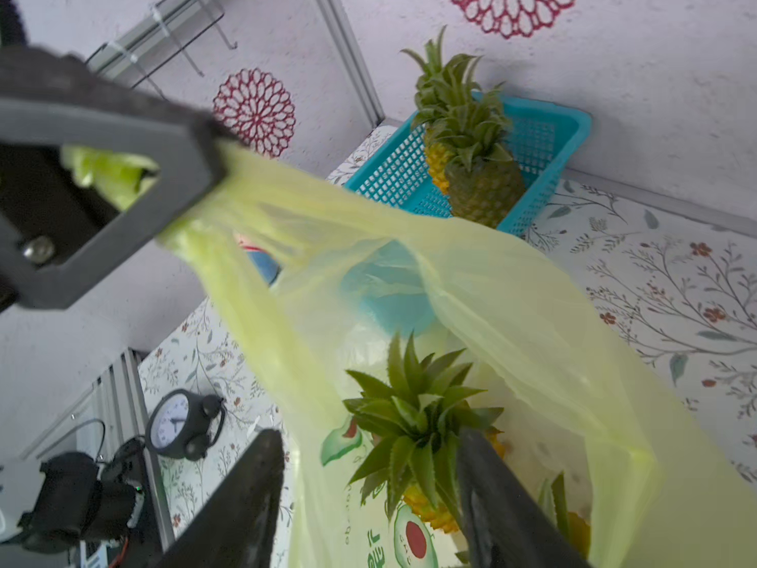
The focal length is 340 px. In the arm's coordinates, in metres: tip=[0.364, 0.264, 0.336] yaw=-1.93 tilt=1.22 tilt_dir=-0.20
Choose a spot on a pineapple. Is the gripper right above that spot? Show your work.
Pineapple: pixel (426, 94)
Going straight down, the gripper lands at: (509, 543)
Error right in the image ≈ 0.026 m (as if seen from straight overhead; perspective puts the point's pixel left of the landing spot)
Error up in the image ≈ 0.415 m
Image right, in the arm's axes = (cos(yaw), sin(yaw)) = (cos(-1.93), sin(-1.93)) = (-0.352, -0.936)
Image up, in the arm's axes = (-sin(yaw), cos(yaw)) = (0.936, -0.352)
Move = error right × image right + error up × image up = 0.026 × (-0.352, -0.936) + 0.415 × (0.936, -0.352) = (0.379, -0.170) m
New position = tip + move = (0.364, 0.264) + (0.379, -0.170) = (0.743, 0.094) m
Distance to move = √(0.379² + (-0.170)²) = 0.415 m
Lined up (within 0.02 m)? 0.415 ≥ 0.02, so no
